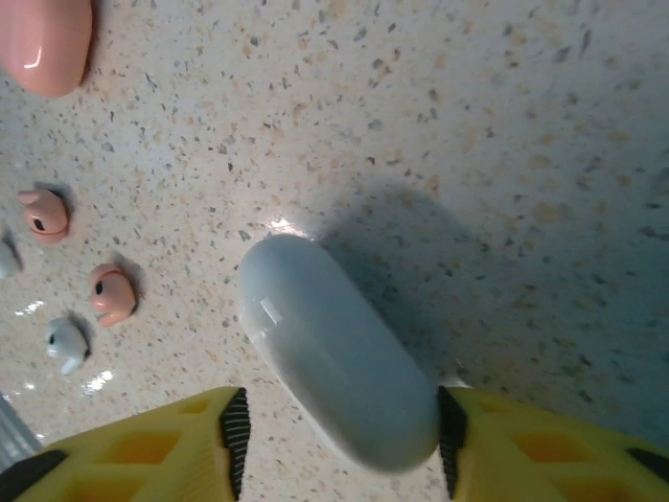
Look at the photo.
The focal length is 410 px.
Give the horizontal offset in the image from the fingertips to the white earbud at pixel [66, 342]. Report lengths in cm. Roughly is fine.
13 cm to the left.
What distance separates the white charging case at pixel [335, 356] from the camera (cm)? Roughly is fine.
8 cm.
How much up-down offset separates the white charging case at pixel [335, 356] from the TCP's approach line in the tool frame (cm)? Roughly is fine.
2 cm up.
Please estimate how far the white earbud at pixel [66, 342] lies ahead of the gripper tips along its pointing axis. Report lengths in cm. Roughly is fine.
8 cm.
